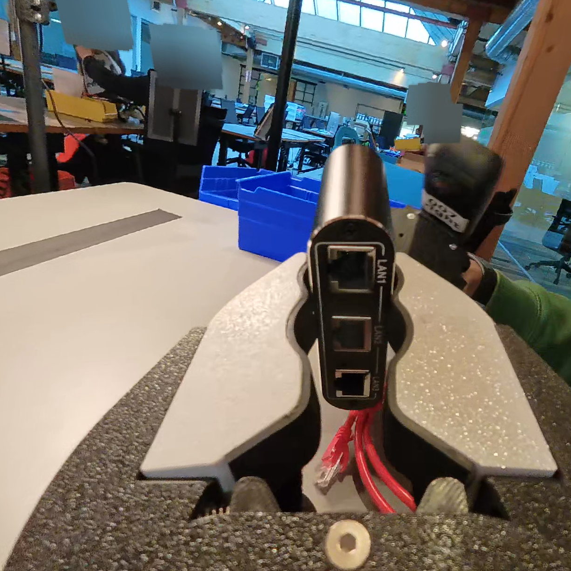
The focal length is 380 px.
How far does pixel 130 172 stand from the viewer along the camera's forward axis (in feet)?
8.246

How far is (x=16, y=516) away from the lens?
0.209 meters

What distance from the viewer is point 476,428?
2.49 inches

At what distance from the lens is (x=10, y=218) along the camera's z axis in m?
0.554

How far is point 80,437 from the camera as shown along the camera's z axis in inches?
10.06

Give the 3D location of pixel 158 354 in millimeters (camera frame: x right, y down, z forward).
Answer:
(-100, 57, 339)

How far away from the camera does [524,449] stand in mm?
59

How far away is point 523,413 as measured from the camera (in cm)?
6.4

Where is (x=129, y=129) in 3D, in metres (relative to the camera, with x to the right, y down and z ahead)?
(-0.855, -0.906, 2.396)

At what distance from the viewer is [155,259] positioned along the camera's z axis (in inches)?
20.23

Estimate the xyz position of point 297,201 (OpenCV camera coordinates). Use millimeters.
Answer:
(24, -115, 521)

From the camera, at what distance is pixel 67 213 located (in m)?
0.613
